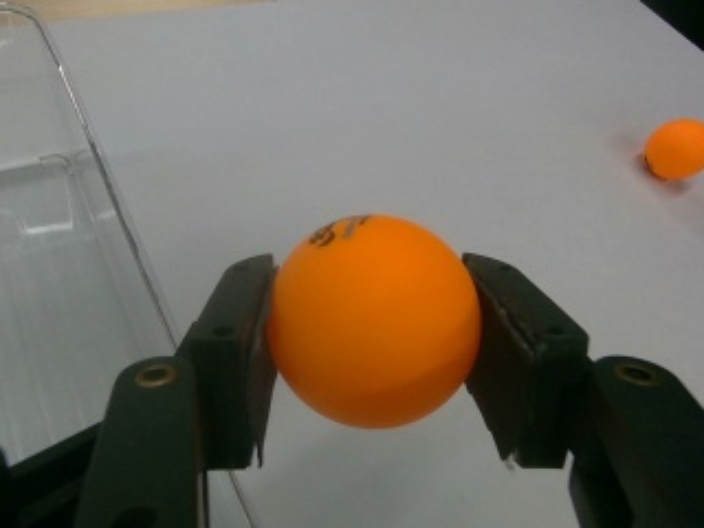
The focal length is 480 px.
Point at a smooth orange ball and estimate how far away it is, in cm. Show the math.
Location: (683, 141)
Endpoints: (680, 119), (680, 179)
Apparent size = 179 - 119 = 60 px
Actual size: about 3.9 cm
Depth = focal length * actual size / apparent size = 480 * 3.9 / 60 = 31.2 cm
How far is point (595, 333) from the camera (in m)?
0.252
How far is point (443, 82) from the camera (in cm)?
34.0
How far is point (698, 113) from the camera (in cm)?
39.9
